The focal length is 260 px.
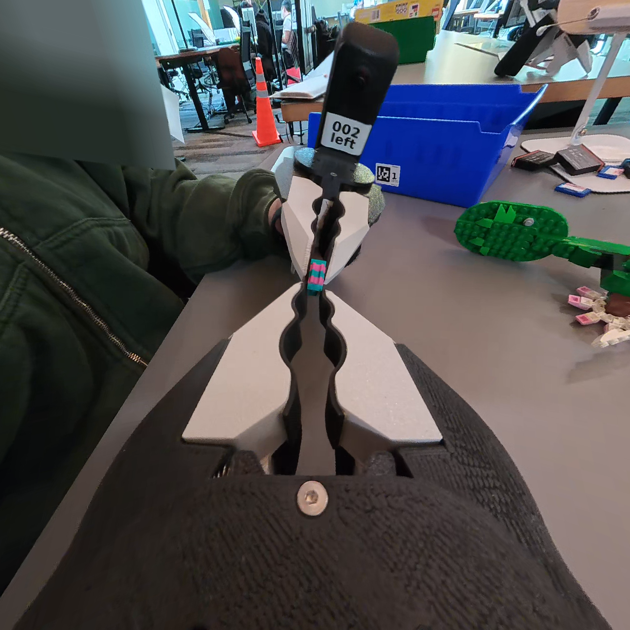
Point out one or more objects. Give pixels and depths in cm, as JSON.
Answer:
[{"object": "green lego plate", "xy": [511, 232], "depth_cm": 26.2}, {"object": "blue bin", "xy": [443, 143], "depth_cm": 33.1}]

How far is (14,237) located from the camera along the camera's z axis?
18.0 centimetres

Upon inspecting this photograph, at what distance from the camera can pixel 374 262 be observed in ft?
1.026

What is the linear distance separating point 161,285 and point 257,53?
5.385m

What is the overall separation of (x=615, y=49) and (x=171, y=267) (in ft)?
2.303

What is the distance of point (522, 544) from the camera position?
0.155 ft

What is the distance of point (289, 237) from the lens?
0.554 feet

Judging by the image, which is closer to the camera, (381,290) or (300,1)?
(381,290)

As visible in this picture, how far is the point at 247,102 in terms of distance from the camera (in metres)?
4.081

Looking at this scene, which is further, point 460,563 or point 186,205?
point 186,205

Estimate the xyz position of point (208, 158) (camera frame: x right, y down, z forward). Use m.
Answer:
(-1.171, -1.716, 2.907)

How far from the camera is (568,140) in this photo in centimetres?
49.1

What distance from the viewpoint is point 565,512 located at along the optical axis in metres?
0.148

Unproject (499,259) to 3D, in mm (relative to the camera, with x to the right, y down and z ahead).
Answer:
(207, -62, 295)

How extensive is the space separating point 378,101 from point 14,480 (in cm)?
35.6

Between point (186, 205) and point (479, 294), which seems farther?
point (186, 205)

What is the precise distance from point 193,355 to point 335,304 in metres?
0.182

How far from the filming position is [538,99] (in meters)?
0.336
